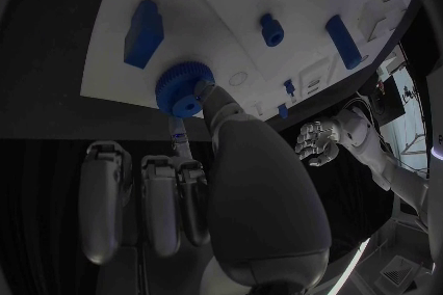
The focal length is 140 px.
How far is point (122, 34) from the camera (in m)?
0.072
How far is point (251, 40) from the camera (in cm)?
10.2
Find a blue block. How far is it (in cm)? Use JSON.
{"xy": [142, 33], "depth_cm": 5.2}
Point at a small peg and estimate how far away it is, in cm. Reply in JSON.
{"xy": [270, 29], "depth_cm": 7.4}
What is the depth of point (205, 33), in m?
0.098
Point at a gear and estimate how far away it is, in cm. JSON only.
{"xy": [183, 87], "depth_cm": 12.4}
